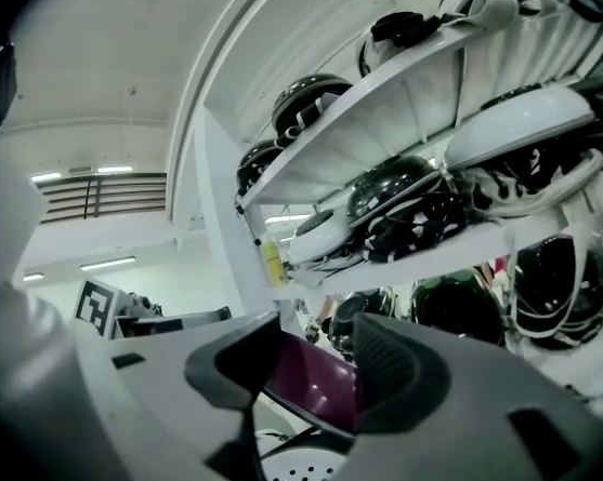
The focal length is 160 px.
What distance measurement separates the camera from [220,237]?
694mm

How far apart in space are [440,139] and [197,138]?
4.492 feet

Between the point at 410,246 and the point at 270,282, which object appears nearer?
the point at 410,246

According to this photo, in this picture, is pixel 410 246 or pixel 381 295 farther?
pixel 381 295

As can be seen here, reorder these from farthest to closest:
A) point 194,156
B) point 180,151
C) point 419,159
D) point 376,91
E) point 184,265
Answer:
point 184,265, point 180,151, point 194,156, point 419,159, point 376,91

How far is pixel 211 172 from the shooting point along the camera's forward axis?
72.6 centimetres

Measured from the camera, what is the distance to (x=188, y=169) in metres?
1.300

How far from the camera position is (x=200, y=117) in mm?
795

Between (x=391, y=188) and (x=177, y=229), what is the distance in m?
3.148

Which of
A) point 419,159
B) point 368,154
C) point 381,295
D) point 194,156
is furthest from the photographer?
point 194,156

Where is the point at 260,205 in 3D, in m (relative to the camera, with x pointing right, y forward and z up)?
(-0.202, 0.780, 0.167)

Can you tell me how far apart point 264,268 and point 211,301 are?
12.550 ft

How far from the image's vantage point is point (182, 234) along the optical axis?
2704 mm

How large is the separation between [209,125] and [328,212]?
0.883 m

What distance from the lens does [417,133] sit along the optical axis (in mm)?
529

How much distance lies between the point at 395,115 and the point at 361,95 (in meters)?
0.217

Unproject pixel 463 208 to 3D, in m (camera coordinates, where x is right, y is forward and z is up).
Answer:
(0.368, 0.265, 0.070)

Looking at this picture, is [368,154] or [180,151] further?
[180,151]

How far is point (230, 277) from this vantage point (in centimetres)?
68.8

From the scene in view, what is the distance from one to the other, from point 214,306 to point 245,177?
158.89 inches

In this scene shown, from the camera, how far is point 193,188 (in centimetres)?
161.9

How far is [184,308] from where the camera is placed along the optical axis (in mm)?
3233

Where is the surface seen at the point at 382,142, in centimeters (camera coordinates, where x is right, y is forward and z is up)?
(32.7, 55.2, 40.3)
